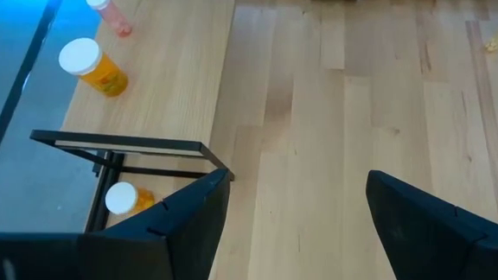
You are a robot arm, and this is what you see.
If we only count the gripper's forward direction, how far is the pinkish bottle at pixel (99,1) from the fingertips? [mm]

Around 289 millimetres forward.

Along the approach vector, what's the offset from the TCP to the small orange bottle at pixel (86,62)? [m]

0.228 metres in the pointing direction.

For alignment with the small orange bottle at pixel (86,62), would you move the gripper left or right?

Left, that's it.

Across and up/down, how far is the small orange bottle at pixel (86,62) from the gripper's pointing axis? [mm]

It's 225 millimetres left and 24 millimetres up.

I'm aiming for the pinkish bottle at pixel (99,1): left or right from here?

Pretty sure it's left.

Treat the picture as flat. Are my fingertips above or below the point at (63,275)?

In the picture, the fingertips are above the point at (63,275).

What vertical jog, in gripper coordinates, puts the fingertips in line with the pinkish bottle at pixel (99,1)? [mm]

It's 94 millimetres up.

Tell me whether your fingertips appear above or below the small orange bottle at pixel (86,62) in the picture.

In the picture, the fingertips are below the small orange bottle at pixel (86,62).

